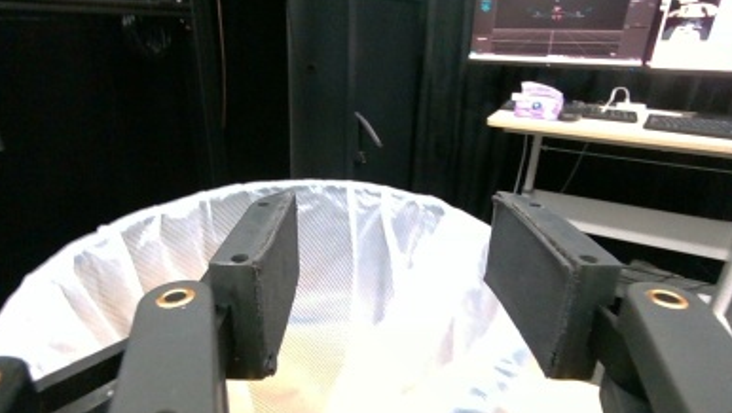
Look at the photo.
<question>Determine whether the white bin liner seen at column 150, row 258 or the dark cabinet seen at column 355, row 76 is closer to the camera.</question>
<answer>white bin liner</answer>
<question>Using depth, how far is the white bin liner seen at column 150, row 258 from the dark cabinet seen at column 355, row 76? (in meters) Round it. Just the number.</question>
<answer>1.4</answer>
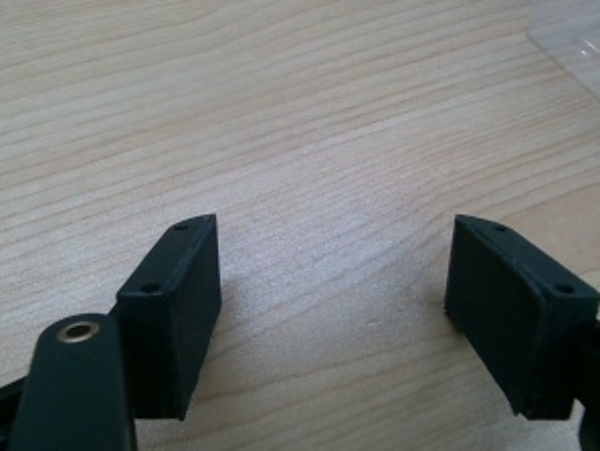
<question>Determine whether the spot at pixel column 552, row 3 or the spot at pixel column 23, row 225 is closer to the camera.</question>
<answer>spot at pixel column 23, row 225</answer>
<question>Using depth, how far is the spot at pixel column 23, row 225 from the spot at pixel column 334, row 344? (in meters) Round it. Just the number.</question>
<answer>0.1</answer>
